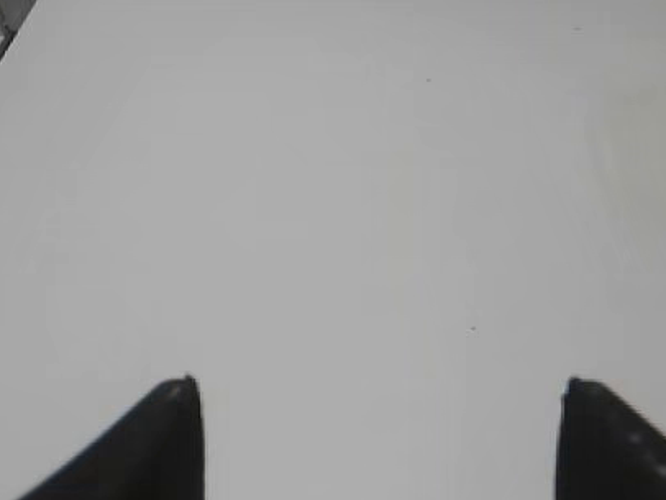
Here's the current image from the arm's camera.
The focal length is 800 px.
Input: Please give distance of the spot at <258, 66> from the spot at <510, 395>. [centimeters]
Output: I get 31.6 cm.
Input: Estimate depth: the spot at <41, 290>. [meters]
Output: The camera is 0.453 m from the spot at <41, 290>.
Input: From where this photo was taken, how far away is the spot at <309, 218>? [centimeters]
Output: Its depth is about 48.1 cm.
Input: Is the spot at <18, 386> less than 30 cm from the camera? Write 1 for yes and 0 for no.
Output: 0
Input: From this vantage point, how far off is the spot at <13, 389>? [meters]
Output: That's 0.411 m.
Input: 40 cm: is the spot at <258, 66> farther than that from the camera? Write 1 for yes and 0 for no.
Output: 1
